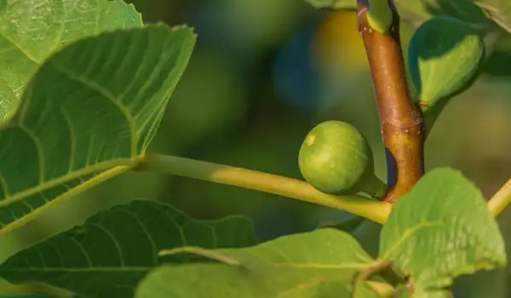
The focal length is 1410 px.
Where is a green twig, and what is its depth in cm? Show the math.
Location: (262, 185)
Endpoints: (145, 159), (387, 210)
Apparent size = √((387 − 145)² + (210 − 159)²) = 247 px
True size ≈ 7.1 cm
Depth = focal length × true size ÷ apparent size = 1410 × 7.1 ÷ 247 = 40.5 cm
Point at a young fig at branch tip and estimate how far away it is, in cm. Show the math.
Location: (443, 59)
Endpoints: (422, 111), (459, 20)
Apparent size = √((459 − 422)² + (111 − 20)²) = 98 px
True size ≈ 3.0 cm
Depth = focal length × true size ÷ apparent size = 1410 × 3.0 ÷ 98 = 43.2 cm
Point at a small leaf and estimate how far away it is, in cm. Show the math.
Location: (442, 232)
Endpoints: (381, 260), (485, 205)
Apparent size = √((485 − 381)² + (260 − 205)²) = 118 px
True size ≈ 2.9 cm
Depth = focal length × true size ÷ apparent size = 1410 × 2.9 ÷ 118 = 34.7 cm
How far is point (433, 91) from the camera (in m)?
0.427
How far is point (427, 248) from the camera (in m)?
0.353
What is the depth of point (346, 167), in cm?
39.6
